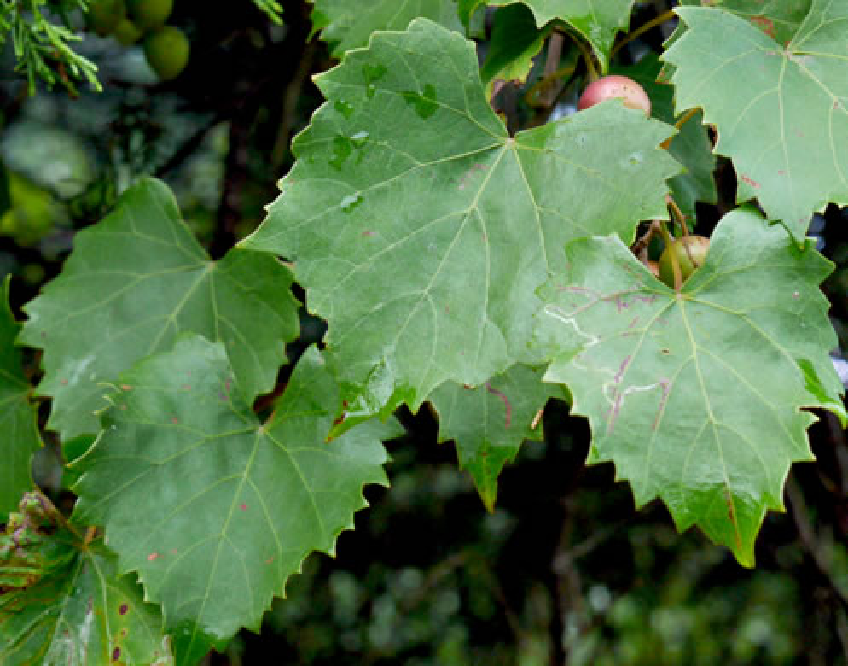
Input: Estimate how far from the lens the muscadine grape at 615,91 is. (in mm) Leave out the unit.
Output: 370
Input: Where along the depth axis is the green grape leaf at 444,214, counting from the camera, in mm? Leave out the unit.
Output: 371
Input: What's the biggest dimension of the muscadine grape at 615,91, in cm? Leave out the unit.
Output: 1.7
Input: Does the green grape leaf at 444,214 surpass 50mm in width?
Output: yes
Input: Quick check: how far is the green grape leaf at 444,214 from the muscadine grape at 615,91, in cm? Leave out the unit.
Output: 5.8
